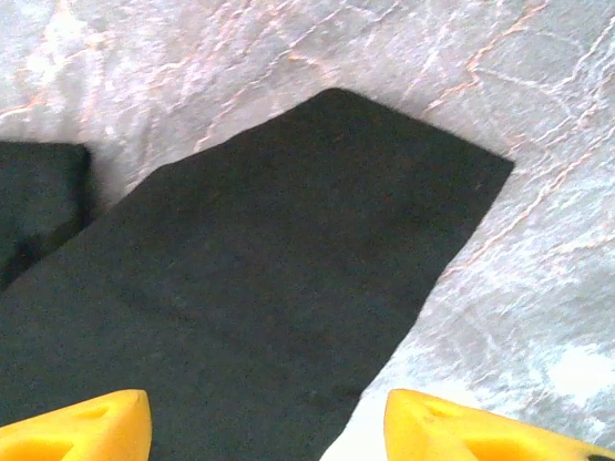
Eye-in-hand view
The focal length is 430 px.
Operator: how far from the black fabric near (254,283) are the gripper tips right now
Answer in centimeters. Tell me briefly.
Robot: The Euclidean distance from the gripper fingertips to the black fabric near (254,283) is 5.4 centimeters.
